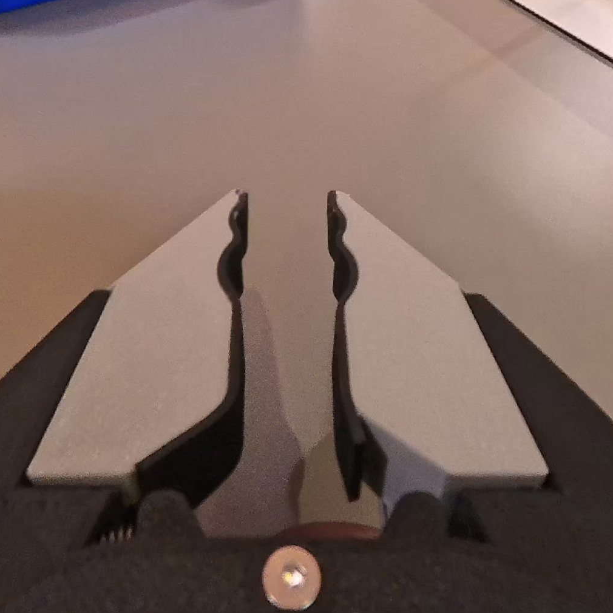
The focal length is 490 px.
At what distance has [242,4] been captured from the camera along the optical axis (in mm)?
319

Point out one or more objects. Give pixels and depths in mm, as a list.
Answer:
- smooth grey tabletop (148, 113): 255 mm

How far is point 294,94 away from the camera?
271 mm

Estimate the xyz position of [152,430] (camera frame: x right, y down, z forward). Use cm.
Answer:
(-2.2, 1.7, 7.1)

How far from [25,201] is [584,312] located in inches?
9.94

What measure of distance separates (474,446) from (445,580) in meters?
0.021

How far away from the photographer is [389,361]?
82 mm

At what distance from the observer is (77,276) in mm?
202

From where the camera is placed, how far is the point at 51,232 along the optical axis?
212 millimetres

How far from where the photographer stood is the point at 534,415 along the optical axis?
0.075m

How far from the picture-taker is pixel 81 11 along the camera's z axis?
0.992ft

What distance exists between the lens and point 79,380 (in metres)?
0.077

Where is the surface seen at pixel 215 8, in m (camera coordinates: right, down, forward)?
(-0.064, -0.210, 0.314)
